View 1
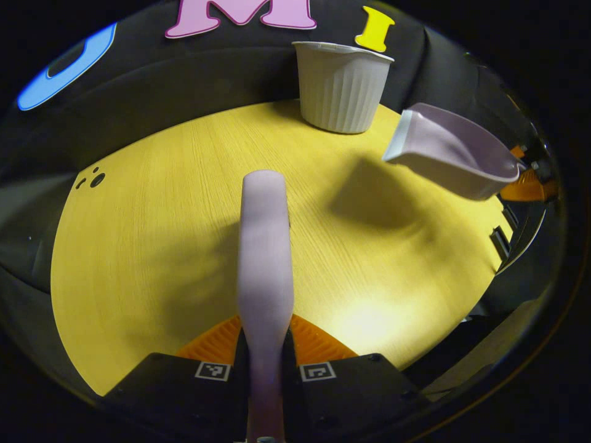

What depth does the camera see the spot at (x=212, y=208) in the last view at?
248 mm.
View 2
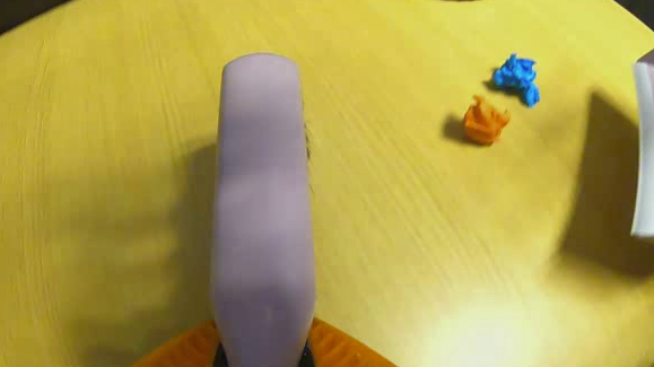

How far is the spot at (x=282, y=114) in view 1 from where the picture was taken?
415 mm.
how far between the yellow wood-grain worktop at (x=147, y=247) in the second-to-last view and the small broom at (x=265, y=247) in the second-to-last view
200 mm.
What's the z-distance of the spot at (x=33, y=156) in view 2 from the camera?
205 mm.
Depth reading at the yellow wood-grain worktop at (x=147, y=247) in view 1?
206 mm.
